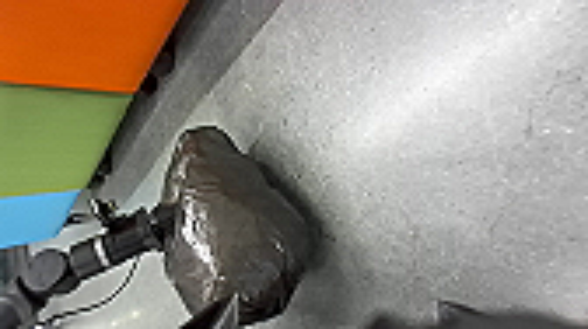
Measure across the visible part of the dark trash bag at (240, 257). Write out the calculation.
Actual size ~ 27.4 cm
Opposite edges: (169, 175), (283, 307)
Size in pixels = sqrt((283 - 169)**2 + (307 - 175)**2) = 174 px
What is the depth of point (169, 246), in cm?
49.8
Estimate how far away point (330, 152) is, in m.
0.536
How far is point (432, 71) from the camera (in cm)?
42.3
